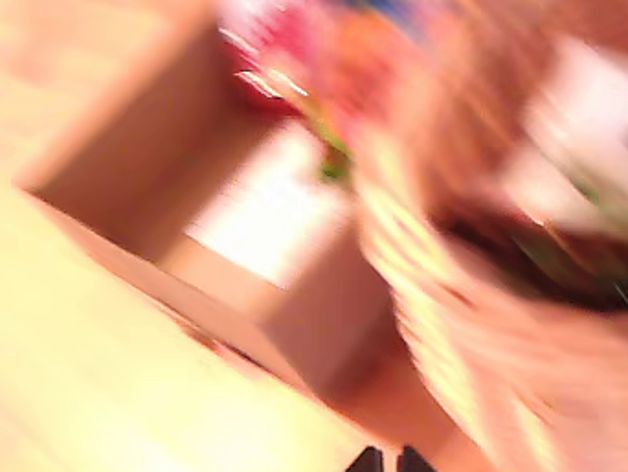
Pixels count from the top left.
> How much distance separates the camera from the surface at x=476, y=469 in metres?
0.310
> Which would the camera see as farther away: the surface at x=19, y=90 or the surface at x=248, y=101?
surface at x=19, y=90
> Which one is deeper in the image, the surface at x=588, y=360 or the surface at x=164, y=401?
surface at x=164, y=401
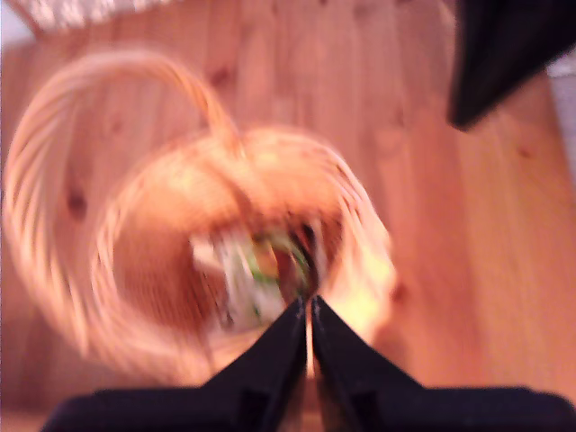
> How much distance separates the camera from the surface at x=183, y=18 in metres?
0.522
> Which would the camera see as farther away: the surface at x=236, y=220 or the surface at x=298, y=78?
surface at x=298, y=78
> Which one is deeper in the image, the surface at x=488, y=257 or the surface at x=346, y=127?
surface at x=346, y=127
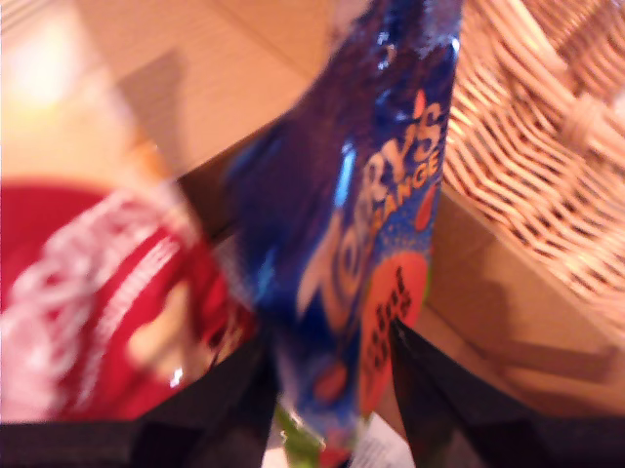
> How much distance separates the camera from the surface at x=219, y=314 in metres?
0.133
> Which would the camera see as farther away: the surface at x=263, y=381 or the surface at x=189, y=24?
surface at x=189, y=24
